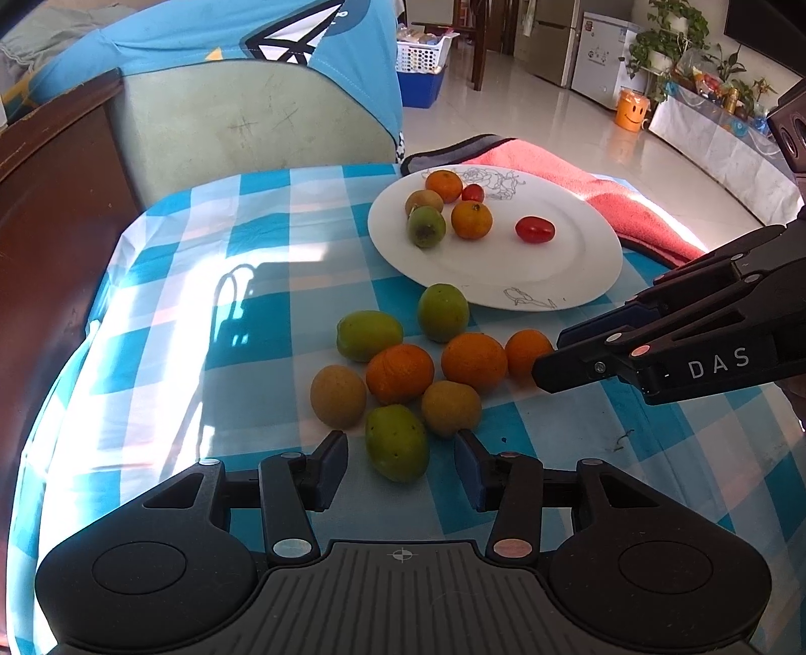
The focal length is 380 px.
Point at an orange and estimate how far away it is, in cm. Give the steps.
Location: (401, 372)
Opposite edges: (369, 389), (430, 358)
Apparent size = √((430 - 369)² + (389 - 358)²) = 68 px
Actual size ≈ 3.3 cm
Depth = focal length × actual size / apparent size = 380 × 3.3 / 68 = 18.4 cm
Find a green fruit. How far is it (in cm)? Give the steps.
Location: (396, 440)
Opposite edges: (388, 405), (404, 482)
Apparent size = √((404 - 388)² + (482 - 405)²) = 79 px
Actual size ≈ 3.5 cm
Depth = focal length × actual size / apparent size = 380 × 3.5 / 79 = 16.8 cm
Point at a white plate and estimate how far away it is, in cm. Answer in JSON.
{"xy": [502, 271], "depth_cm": 25.2}
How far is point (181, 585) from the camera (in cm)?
4.3
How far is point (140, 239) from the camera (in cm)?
30.0
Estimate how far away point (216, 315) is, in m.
0.232
